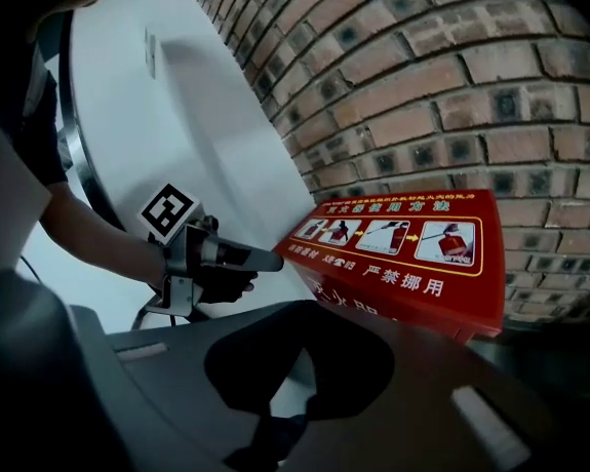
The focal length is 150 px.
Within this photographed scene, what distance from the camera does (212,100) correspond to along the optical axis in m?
0.299

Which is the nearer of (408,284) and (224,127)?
(408,284)

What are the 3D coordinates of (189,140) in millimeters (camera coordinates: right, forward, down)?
(-336, 384, -292)

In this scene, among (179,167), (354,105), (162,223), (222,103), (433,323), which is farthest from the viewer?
(179,167)

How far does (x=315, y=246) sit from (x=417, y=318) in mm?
184

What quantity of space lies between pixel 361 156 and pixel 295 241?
9.01 inches

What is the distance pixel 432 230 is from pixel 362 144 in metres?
0.212

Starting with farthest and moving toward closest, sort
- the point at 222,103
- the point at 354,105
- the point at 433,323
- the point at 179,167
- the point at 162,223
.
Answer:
1. the point at 179,167
2. the point at 222,103
3. the point at 354,105
4. the point at 162,223
5. the point at 433,323

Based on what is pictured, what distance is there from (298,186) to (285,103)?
22.8cm

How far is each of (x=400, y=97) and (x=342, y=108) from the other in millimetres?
111

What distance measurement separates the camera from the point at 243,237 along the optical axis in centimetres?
48.5

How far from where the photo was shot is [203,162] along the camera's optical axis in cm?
41.4

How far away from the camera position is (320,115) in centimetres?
27.1

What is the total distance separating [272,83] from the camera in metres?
0.274

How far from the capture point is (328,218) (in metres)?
0.321

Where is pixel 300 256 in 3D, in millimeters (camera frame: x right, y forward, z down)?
(9, 276, 36)

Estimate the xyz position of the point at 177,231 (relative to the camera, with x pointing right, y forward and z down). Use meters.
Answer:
(-0.134, 0.155, -0.004)

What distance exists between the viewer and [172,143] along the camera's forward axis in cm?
37.6

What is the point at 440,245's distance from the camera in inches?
5.06

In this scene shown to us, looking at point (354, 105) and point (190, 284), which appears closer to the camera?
point (190, 284)

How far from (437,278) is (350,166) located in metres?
0.285

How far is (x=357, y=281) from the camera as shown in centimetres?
16.8

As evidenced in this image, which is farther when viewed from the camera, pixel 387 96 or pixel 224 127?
pixel 224 127
